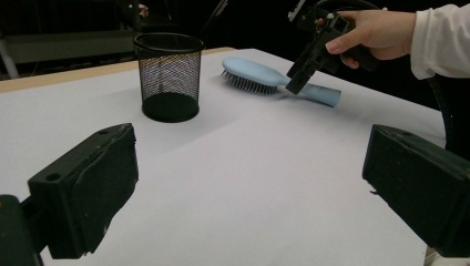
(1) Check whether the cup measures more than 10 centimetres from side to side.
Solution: nope
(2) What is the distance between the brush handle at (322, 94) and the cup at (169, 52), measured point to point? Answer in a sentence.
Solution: The actual distance between the brush handle at (322, 94) and the cup at (169, 52) is close to 28.8 centimetres.
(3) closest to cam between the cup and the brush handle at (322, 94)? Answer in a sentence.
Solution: Between the cup and the brush handle at (322, 94), the one that comes first in depth is the cup.
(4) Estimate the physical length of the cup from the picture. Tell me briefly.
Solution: The estimated length of the cup is 12.8 centimetres.
